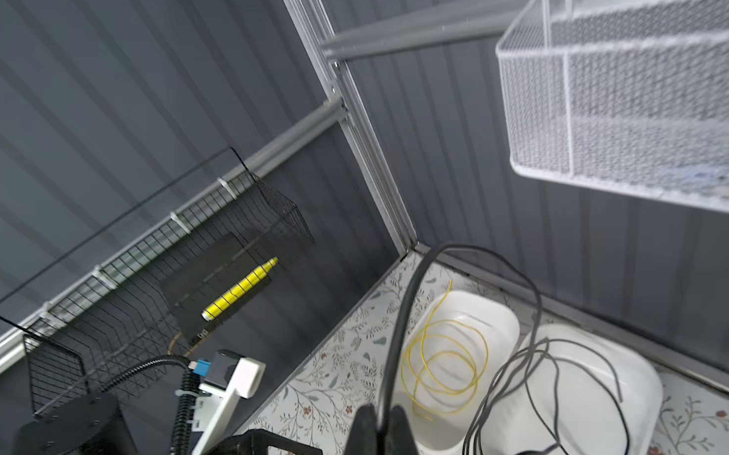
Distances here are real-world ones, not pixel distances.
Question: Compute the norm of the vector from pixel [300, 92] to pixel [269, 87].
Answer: approx. 0.059 m

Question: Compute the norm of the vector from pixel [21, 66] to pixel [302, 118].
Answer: approx. 0.369 m

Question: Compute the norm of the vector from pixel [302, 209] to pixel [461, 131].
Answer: approx. 0.347 m

